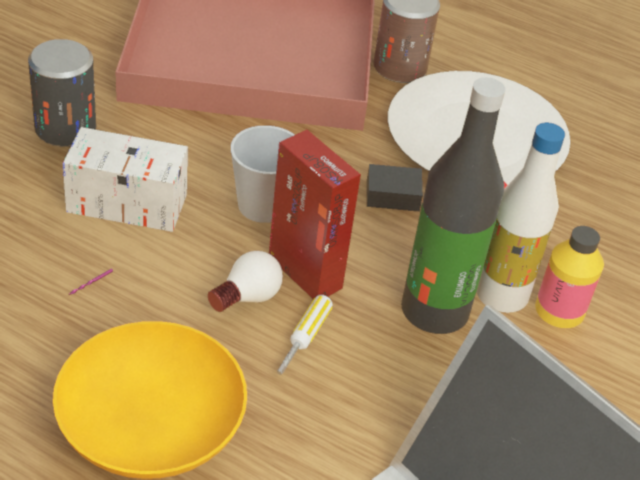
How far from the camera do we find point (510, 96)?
1.56 m

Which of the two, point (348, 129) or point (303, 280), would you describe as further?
point (348, 129)

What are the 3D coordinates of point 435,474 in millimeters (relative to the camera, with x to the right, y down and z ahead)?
(107, 217, 1093)

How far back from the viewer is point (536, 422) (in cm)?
102.7

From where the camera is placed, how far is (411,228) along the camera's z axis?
1.38 m

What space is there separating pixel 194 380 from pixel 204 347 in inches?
1.35

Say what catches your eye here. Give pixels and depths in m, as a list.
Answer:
- can (405, 39): 1.527 m
- screwdriver (307, 327): 1.227 m

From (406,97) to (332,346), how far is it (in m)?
0.43

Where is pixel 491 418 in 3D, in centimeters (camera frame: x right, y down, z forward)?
(15.3, 15.9, 105.5)

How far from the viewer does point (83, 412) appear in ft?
3.71

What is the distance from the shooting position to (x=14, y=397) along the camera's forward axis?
1153 mm

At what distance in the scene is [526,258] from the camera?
4.065 ft

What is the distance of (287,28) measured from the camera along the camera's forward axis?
164.0 cm

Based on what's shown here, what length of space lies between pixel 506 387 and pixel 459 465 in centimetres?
9.0

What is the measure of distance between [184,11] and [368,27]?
0.847 feet

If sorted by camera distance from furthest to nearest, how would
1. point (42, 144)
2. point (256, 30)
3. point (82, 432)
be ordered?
point (256, 30)
point (42, 144)
point (82, 432)

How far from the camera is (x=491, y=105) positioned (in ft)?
3.54

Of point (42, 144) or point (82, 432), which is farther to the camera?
point (42, 144)
